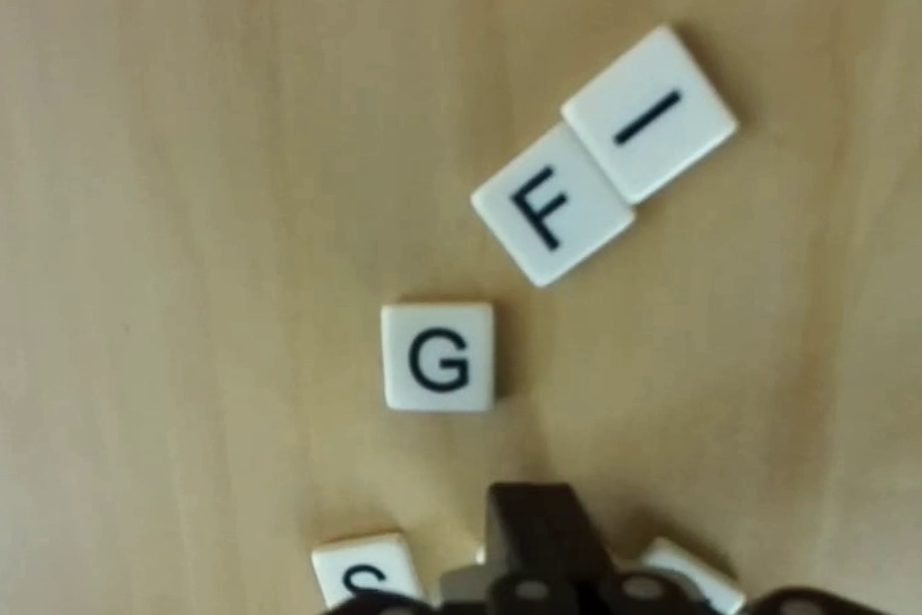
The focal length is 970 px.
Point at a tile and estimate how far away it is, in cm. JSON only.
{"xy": [648, 114], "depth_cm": 14.1}
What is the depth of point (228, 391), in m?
0.180
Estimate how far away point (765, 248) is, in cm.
14.9
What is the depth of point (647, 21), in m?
0.141
